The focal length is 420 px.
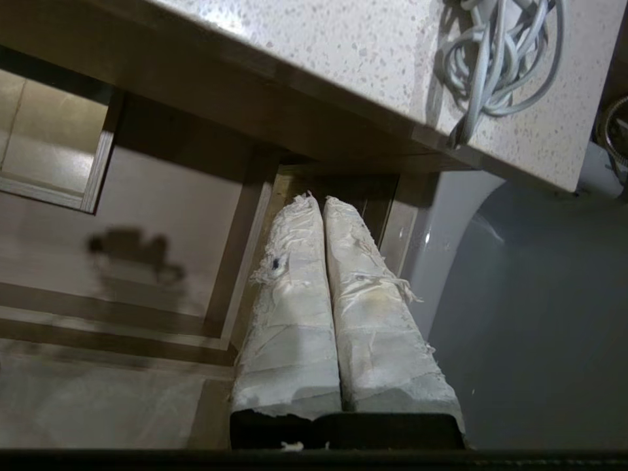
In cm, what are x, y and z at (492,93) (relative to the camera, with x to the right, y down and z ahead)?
(12.3, -9.8, 29.8)

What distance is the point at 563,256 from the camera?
39.83 inches

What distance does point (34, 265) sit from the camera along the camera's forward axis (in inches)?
24.45

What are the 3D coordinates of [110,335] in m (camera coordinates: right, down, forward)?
(-0.303, 0.148, 0.599)

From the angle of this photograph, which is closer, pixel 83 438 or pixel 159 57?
pixel 159 57

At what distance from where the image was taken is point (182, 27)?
8.90 inches

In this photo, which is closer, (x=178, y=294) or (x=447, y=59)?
(x=447, y=59)

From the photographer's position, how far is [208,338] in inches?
26.73

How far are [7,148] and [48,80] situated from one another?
11.9 cm

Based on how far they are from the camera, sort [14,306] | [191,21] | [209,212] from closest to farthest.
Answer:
[191,21] < [14,306] < [209,212]

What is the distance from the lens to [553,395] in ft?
3.391

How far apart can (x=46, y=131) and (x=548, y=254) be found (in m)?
1.080

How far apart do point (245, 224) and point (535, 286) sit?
741mm

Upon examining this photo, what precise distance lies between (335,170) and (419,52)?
372 mm

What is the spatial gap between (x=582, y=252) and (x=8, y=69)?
1156mm

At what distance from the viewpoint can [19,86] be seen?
58.5 cm

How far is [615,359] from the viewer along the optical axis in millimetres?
953

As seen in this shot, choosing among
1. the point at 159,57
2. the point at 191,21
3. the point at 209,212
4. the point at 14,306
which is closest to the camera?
the point at 191,21

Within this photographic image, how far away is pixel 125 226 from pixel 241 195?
20.8 centimetres

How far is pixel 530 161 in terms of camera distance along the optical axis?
0.345 metres

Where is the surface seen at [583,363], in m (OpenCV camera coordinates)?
(0.609, 0.291, 0.987)

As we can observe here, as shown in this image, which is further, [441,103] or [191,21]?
[441,103]

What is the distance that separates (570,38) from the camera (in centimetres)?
34.8
